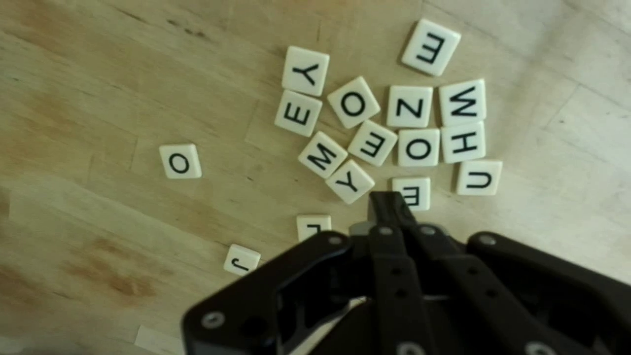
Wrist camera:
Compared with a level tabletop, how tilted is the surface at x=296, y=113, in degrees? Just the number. 1
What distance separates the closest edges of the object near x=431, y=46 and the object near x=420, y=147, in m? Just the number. 0.024
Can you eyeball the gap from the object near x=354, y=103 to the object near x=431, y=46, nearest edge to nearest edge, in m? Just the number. 0.018
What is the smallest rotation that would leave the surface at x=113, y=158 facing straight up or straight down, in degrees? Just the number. 0
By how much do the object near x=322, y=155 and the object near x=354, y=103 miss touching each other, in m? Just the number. 0.009
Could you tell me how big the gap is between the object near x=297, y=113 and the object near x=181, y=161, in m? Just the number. 0.045
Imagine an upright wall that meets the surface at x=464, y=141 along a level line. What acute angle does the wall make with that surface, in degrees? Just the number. 89
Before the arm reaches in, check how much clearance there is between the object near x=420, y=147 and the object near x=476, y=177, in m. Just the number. 0.012
